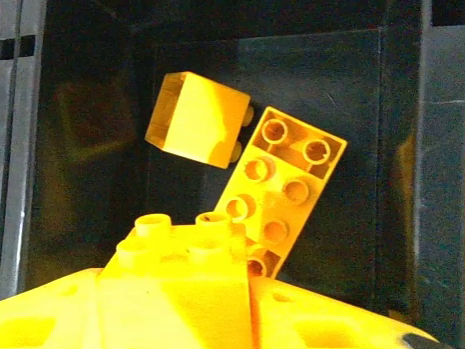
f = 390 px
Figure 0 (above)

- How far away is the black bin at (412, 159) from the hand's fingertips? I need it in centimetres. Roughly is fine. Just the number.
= 6
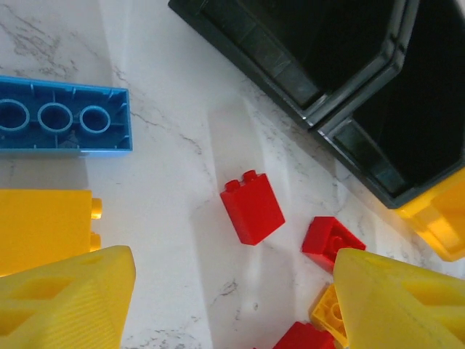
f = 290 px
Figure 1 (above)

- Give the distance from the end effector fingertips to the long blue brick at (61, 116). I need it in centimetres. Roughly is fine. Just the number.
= 10
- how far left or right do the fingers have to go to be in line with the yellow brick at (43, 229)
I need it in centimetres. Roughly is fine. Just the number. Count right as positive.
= -7
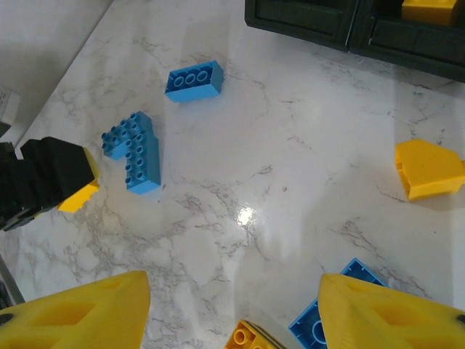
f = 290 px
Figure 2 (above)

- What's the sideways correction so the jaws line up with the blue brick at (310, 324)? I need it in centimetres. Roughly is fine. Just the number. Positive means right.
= +5
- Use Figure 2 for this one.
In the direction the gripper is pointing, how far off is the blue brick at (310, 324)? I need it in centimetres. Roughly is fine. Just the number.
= 6
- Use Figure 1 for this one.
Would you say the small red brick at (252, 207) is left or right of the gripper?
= right
